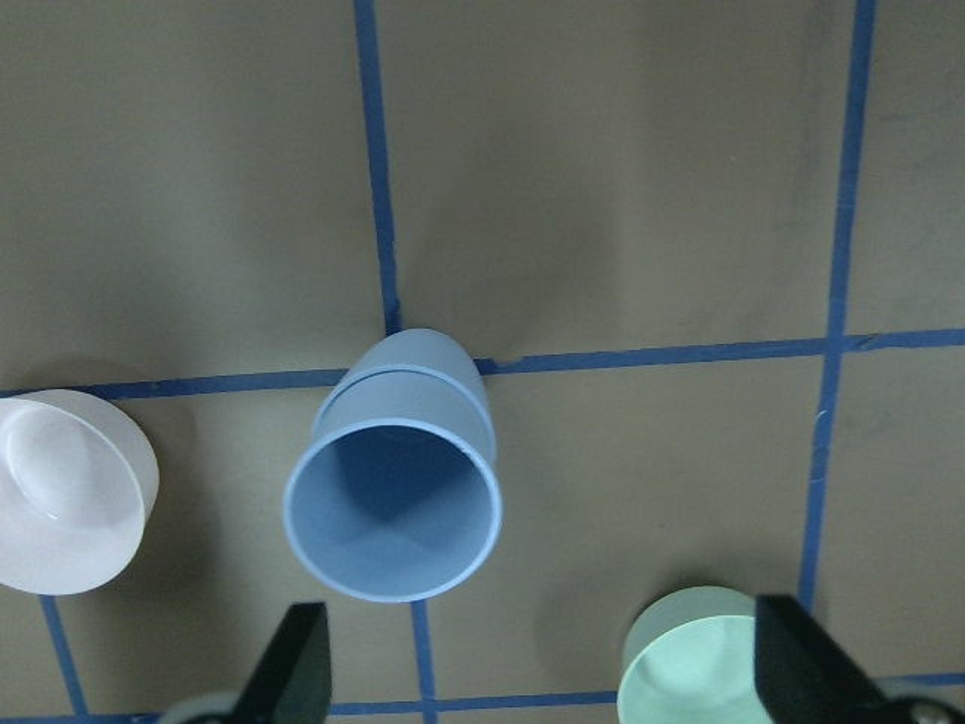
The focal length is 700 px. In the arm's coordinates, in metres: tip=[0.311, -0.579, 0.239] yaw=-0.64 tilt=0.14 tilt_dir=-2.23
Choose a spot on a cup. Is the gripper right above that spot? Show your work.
Cup: pixel (79, 466)
Going straight down, the gripper lands at: (509, 365)
Gap right in the picture: about -0.254 m
Gap up in the picture: about -0.056 m
Picture right, in the arm's axes = (cos(yaw), sin(yaw)) = (cos(-0.64), sin(-0.64)) = (0.802, -0.597)
Picture up, in the arm's axes = (-sin(yaw), cos(yaw)) = (0.597, 0.802)
Move = gap right * picture right + gap up * picture up = -0.254 * (0.802, -0.597) + (-0.056) * (0.597, 0.802) = (-0.237, 0.107) m
Goal = tip + move = (0.311, -0.579) + (-0.237, 0.107) = (0.074, -0.472) m
Distance to move = sqrt((-0.237)^2 + 0.107^2) = 0.260 m
Lined up (within 0.02 m)? 0.260 >= 0.02, so no
